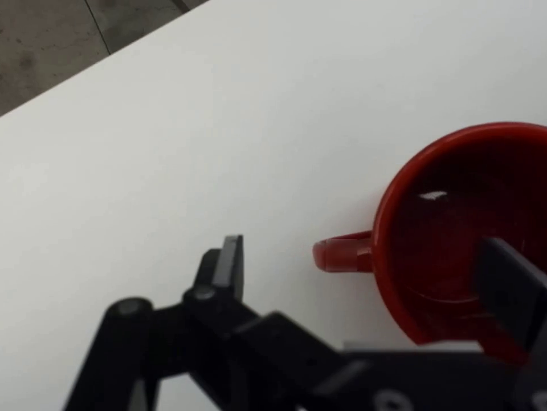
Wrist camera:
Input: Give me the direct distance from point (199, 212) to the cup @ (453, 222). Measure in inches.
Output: Roughly 5.8 in in a straight line.
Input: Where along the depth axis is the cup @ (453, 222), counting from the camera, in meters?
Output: Somewhere near 0.227 m.
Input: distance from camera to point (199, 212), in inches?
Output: I'd say 10.2 in.
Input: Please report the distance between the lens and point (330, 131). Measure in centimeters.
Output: Close to 24.4 cm.
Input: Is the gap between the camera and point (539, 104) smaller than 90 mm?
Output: nope
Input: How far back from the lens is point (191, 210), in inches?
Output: The depth is 10.3 in.
